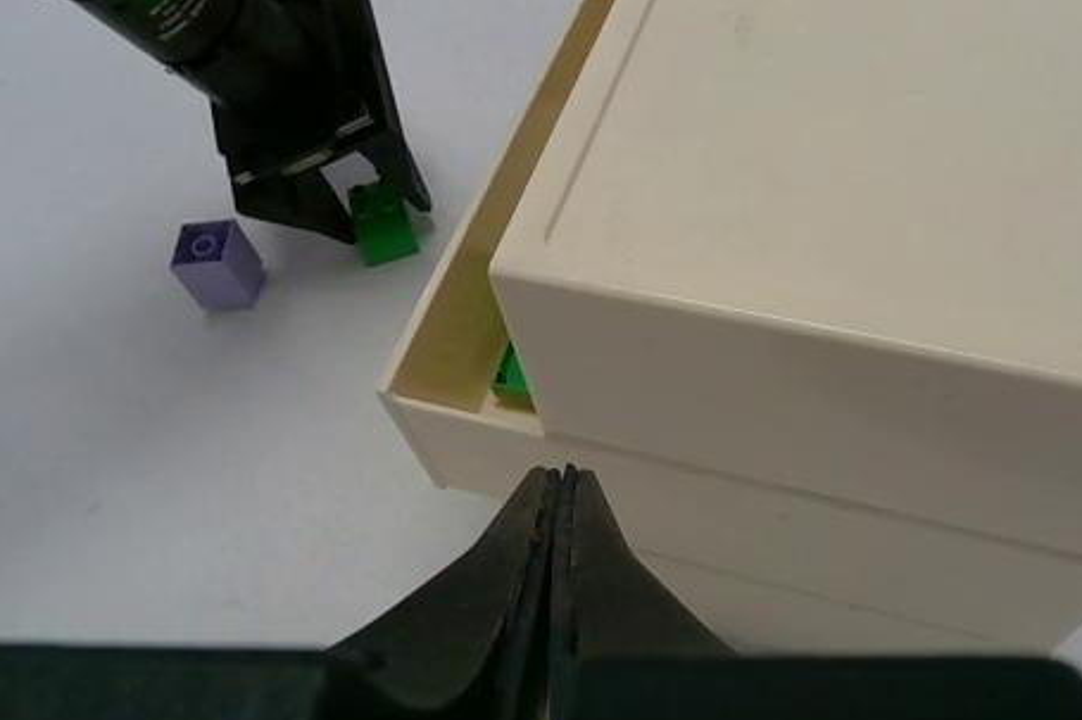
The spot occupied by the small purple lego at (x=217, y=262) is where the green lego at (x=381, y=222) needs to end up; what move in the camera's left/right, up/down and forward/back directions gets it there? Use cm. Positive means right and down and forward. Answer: (-8.2, 2.6, -2.8)
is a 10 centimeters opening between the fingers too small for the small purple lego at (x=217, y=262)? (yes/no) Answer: no
